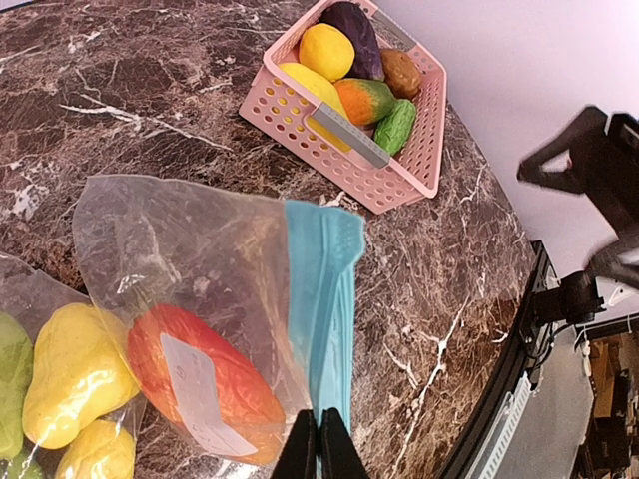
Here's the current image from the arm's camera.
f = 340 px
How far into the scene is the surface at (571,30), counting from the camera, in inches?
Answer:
17.1
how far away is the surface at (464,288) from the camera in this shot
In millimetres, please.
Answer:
442
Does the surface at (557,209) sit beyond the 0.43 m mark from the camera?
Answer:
Yes.
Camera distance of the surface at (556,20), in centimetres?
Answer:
44.5
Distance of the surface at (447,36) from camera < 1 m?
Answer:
Yes.
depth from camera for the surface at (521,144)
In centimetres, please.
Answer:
61.5
